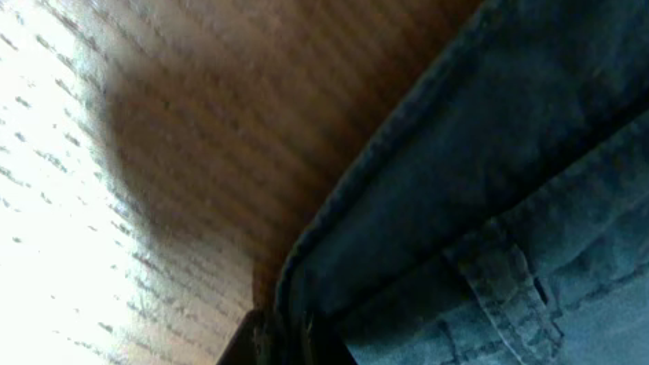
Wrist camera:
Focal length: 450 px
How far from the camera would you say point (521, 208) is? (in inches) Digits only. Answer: 4.0
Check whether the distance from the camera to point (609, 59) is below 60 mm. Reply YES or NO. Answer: NO
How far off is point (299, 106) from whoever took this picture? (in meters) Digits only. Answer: 0.079
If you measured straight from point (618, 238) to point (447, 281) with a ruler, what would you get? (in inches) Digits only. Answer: 1.8
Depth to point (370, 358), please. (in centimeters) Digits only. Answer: 10.9
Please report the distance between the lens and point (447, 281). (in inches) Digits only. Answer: 4.1
